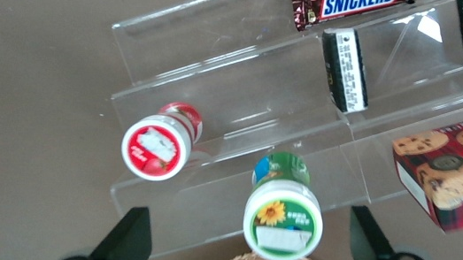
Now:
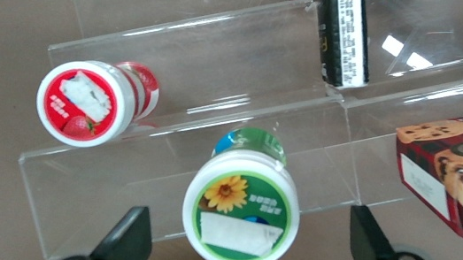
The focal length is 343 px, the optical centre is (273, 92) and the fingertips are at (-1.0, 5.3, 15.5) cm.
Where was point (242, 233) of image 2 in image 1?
[284, 238]
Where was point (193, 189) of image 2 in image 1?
[249, 212]
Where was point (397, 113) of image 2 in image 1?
[393, 126]
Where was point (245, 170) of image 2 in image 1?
[282, 197]
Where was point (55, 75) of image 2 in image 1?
[132, 131]
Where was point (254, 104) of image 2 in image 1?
[279, 127]
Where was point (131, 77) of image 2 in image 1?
[183, 120]
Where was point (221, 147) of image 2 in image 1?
[260, 171]
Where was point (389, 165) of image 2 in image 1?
[390, 167]
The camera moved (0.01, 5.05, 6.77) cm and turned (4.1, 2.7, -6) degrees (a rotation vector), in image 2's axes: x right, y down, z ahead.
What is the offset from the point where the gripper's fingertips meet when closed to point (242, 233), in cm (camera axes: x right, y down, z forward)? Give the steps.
Match in image 1: (284, 238)
Lens distortion: small
With the camera's turn undone = (284, 238) rotated by (-4.1, -2.7, 6) degrees = (251, 268)
Disparity in y = 268 − 233 = 35 px
Pixels from centre = 268 − 92 = 176 px
Depth = (focal length × move down − pixels from centre × move ahead) / disparity = (343 × 5.05 − 176 × 6.77) / 35 = (1732.15 − 1191.52) / 35 = 540.63 / 35 = 15.4 cm
Right of the camera = (x − centre x) × depth / focal length = (242 − 273) × 15.4 / 343 = -1.4 cm
Down from the camera = (y − centre y) × depth / focal length = (233 − 92) × 15.4 / 343 = 6.3 cm
Offset = (right, down, depth) − fingertips = (-1.4, 6.3, 15.4) − (-1.0, 5.3, 15.5) = (-0.4, 1.0, -0.1) cm
Is that point where the fingertips would close? maybe
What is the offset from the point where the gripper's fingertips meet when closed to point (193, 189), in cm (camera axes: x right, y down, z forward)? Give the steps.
Match in image 1: (249, 212)
Lens distortion: small
With the camera's turn undone = (249, 212) rotated by (-4.1, -2.7, 6) degrees = (218, 237)
Disparity in y = 237 − 189 = 48 px
Pixels from centre = 237 − 92 = 145 px
Depth = (focal length × move down − pixels from centre × move ahead) / disparity = (343 × 5.05 − 145 × 6.77) / 48 = (1732.15 − 981.65) / 48 = 750.5 / 48 = 15.6 cm
Right of the camera = (x − centre x) × depth / focal length = (193 − 273) × 15.6 / 343 = -3.6 cm
Down from the camera = (y − centre y) × depth / focal length = (189 − 92) × 15.6 / 343 = 4.4 cm
Offset = (right, down, depth) − fingertips = (-3.6, 4.4, 15.6) − (-1.0, 5.3, 15.5) = (-2.6, -0.9, 0.1) cm
Is that point where the fingertips would close? maybe
